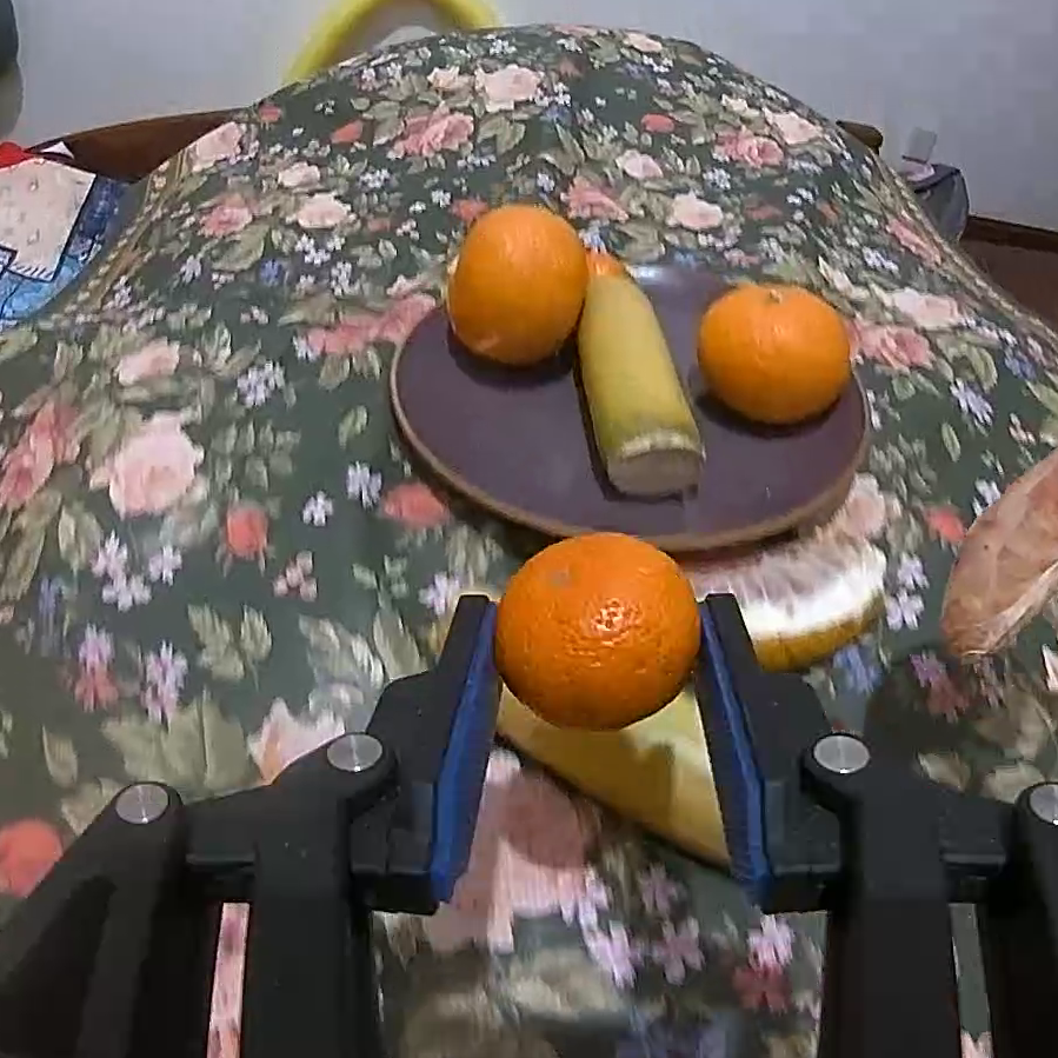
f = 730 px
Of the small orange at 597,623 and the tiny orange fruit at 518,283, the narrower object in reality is the small orange.
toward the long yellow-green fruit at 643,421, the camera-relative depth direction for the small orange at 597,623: farther
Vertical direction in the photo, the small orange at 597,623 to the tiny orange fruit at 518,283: up.
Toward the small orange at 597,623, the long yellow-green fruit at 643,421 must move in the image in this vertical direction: down.
